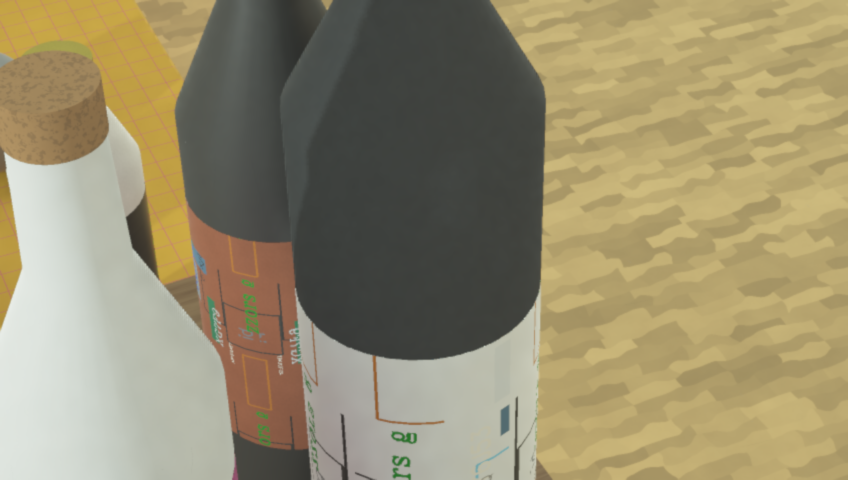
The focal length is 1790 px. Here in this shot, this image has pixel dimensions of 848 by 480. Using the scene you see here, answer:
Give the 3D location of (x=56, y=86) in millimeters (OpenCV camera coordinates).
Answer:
(-99, -41, 479)

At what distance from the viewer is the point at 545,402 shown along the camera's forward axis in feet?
5.46

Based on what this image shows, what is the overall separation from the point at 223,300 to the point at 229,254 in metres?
0.03

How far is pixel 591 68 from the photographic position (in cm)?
209.3

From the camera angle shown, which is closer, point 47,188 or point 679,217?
point 47,188

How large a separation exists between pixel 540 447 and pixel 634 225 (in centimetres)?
33.8

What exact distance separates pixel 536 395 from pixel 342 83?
0.543 ft

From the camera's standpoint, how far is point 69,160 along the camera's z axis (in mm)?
481

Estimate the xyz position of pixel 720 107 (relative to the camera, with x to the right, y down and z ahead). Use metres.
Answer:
(0.337, -0.150, 2.027)

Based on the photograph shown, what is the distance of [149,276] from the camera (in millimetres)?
529

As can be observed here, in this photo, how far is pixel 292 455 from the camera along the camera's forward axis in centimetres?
73.6

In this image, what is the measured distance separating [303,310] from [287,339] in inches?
2.78

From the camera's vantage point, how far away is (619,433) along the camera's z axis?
163.3 cm

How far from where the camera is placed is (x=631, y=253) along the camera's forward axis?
6.005ft

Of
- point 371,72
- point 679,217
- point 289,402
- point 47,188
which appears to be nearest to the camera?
point 47,188

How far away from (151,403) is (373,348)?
103 millimetres

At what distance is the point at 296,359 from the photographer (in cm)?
70.2

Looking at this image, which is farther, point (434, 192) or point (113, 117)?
point (113, 117)

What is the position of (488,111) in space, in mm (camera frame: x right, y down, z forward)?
(20, -40, 560)

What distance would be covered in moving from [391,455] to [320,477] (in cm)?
4.9

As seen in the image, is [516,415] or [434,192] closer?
[434,192]

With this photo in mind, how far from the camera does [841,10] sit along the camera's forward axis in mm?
2179

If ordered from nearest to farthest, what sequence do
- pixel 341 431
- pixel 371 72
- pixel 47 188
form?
1. pixel 47 188
2. pixel 371 72
3. pixel 341 431
